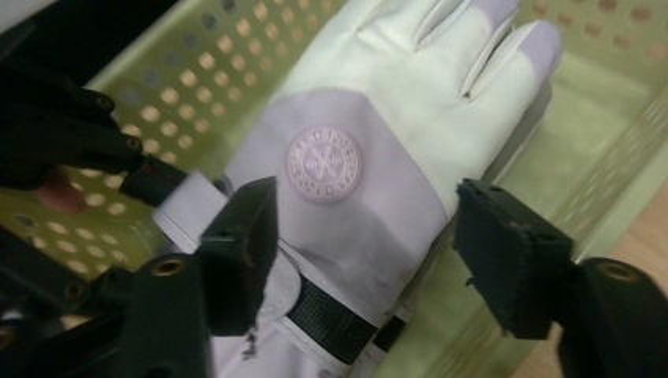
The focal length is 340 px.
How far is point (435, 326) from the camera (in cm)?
16.8
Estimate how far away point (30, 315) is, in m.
0.101
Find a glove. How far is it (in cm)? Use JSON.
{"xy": [355, 166], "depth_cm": 11.4}
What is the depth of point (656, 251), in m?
0.156
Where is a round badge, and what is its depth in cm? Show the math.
Pixel: (322, 166)
Opposite edges: (287, 163), (359, 163)
Size in the image = 359 - 287 = 72 px
True size: about 2.5 cm
Distance = focal length * true size / size in the image = 340 * 2.5 / 72 = 11.8 cm
